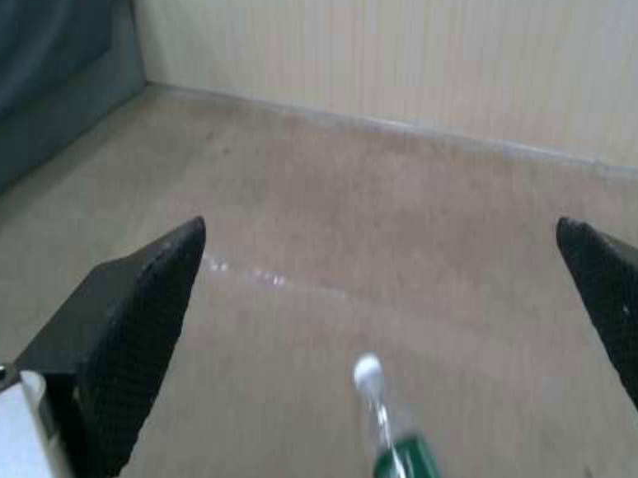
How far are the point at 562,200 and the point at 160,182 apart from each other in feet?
2.470

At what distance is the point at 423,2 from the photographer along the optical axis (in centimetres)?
75.6

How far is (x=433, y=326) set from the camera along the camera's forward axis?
532 mm

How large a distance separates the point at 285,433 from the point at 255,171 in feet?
1.446

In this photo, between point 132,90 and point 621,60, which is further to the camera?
point 132,90

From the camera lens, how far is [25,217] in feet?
2.301

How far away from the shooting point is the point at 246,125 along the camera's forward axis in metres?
0.912

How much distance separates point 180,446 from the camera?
437mm

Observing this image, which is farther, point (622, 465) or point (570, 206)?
point (570, 206)

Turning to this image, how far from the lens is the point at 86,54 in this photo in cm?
82.8

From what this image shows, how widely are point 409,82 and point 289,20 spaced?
276mm

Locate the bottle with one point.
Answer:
[391, 432]

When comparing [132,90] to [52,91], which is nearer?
[52,91]

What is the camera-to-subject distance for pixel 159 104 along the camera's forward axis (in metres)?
0.978

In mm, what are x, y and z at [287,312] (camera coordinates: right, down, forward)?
(-42, 75, 554)

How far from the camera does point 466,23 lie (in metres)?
0.748

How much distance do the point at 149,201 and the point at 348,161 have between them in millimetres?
373

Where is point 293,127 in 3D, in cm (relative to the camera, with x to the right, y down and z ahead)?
(-5.4, -18.8, 90.5)
